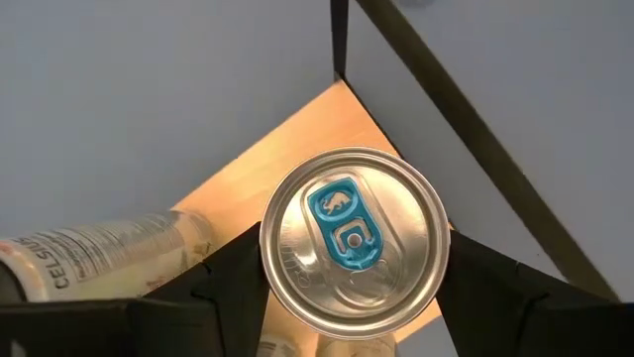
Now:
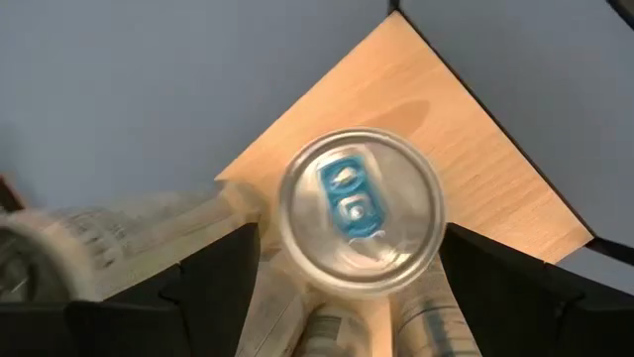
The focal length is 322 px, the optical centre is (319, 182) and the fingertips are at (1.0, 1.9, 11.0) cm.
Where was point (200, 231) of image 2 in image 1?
[151, 260]
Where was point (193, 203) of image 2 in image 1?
[148, 233]
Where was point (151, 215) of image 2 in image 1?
[107, 243]
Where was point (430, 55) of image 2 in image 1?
[366, 118]
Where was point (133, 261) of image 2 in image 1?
[85, 285]
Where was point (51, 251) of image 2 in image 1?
[16, 272]
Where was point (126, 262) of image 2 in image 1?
[79, 286]
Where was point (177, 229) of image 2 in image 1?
[130, 257]
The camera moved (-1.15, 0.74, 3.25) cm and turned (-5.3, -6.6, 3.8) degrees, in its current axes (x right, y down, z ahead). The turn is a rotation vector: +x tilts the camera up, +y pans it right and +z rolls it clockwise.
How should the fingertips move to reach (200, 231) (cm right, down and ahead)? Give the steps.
Match in image 1: (151, 260)
Lens distortion: small
Corrected for the turn = (151, 260) rotated by (5.3, 6.6, -3.8) degrees = (202, 235)
Shift in y = 235 - 231 = 4 px, too small to triangulate
Estimated depth ≈ 16.8 cm
Right of the camera = (x - centre x) · depth / focal length = (200 - 319) · 16.8 / 322 = -6.2 cm
Down from the camera = (y - centre y) · depth / focal length = (231 - 182) · 16.8 / 322 = 2.6 cm
From the fingertips = (right, down, depth) - fingertips = (-6.2, 2.6, 16.8) - (1.0, 1.9, 11.0) = (-7.2, 0.7, 5.8) cm
If I closed now, would that point be between the fingertips? no
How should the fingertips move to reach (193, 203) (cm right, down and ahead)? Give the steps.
Match in image 1: (148, 233)
Lens distortion: small
Corrected for the turn = (148, 233) rotated by (5.3, 6.6, -3.8) degrees = (197, 210)
Shift in y = 210 - 203 = 7 px, too small to triangulate
Estimated depth ≈ 17.4 cm
Right of the camera = (x - centre x) · depth / focal length = (193 - 319) · 17.4 / 322 = -6.8 cm
Down from the camera = (y - centre y) · depth / focal length = (203 - 182) · 17.4 / 322 = 1.1 cm
From the fingertips = (right, down, depth) - fingertips = (-6.8, 1.1, 17.4) - (1.0, 1.9, 11.0) = (-7.8, -0.8, 6.4) cm
If I closed now, would that point be between the fingertips? no
